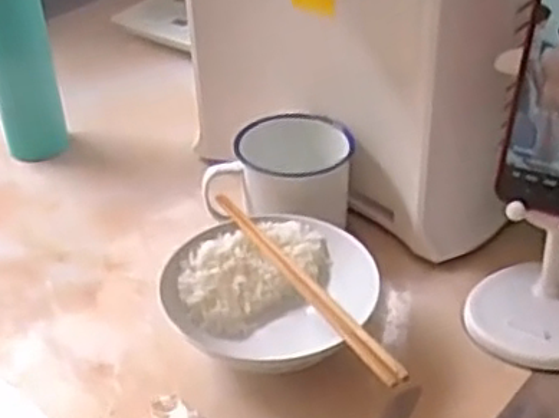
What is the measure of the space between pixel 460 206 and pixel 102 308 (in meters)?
0.296

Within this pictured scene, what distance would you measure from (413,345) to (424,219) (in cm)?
10.7

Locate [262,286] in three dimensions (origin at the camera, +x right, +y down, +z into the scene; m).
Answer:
(-0.013, 0.059, 0.641)

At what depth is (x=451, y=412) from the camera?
0.580 m

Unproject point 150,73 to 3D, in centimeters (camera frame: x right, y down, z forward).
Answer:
(-14.9, -15.6, 97.5)

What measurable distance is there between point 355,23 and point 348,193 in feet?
0.497

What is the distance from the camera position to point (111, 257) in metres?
0.726

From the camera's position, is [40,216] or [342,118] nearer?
[342,118]

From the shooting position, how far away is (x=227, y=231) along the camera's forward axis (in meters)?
0.657

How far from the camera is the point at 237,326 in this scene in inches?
24.73

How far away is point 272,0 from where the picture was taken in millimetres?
693

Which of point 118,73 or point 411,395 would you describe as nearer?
point 411,395

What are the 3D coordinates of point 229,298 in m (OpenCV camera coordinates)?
(-0.037, 0.066, 0.628)

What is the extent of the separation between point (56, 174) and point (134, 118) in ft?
0.374

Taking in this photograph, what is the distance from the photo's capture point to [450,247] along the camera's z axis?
0.691 meters

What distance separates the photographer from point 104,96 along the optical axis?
3.125ft

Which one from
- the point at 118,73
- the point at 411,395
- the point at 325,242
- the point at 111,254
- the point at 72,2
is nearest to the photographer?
the point at 411,395

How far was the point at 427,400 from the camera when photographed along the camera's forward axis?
589 millimetres

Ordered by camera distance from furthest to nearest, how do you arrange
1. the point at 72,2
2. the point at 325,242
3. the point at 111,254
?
the point at 72,2 > the point at 111,254 > the point at 325,242

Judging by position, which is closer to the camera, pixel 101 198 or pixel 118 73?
pixel 101 198

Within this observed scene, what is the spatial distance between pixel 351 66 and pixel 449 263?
0.178 metres

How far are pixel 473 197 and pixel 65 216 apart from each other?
36.5 cm

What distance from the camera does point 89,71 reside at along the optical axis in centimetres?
100.3
